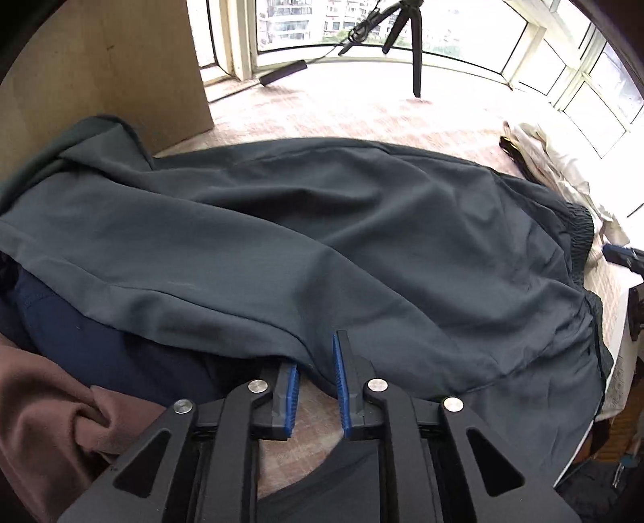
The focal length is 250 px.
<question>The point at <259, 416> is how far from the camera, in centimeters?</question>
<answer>6.1 centimeters.</answer>
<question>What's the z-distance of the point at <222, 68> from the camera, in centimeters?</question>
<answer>28.1 centimeters.</answer>
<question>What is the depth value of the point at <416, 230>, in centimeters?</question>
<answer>17.2 centimeters.</answer>
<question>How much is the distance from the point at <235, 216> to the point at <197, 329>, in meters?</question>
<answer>0.070 meters.</answer>
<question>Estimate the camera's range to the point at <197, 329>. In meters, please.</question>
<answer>0.092 meters.</answer>
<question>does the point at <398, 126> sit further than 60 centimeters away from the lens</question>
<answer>No.</answer>
